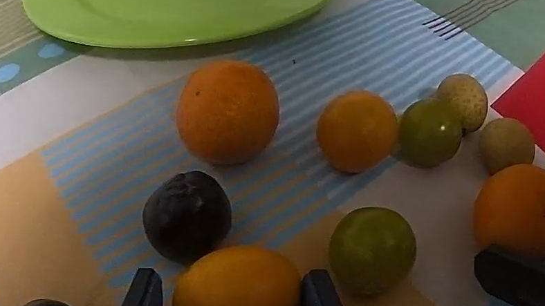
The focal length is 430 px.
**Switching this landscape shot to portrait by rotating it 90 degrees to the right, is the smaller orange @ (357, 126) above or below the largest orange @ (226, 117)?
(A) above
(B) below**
(B) below

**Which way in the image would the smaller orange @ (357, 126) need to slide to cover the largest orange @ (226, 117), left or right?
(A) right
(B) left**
(B) left

